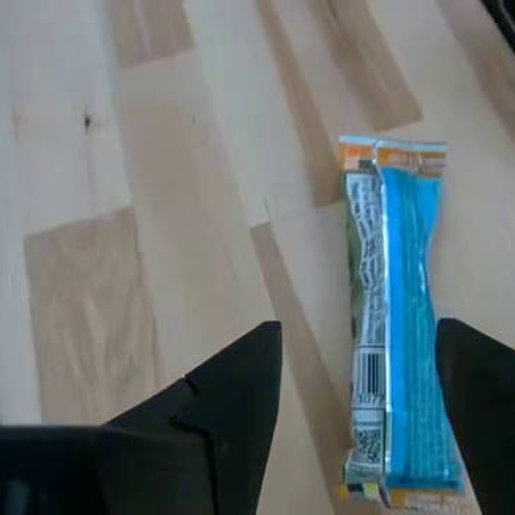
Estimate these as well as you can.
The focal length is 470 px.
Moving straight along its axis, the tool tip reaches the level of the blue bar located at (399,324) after 39 mm.
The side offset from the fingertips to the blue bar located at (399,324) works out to 16 mm right.
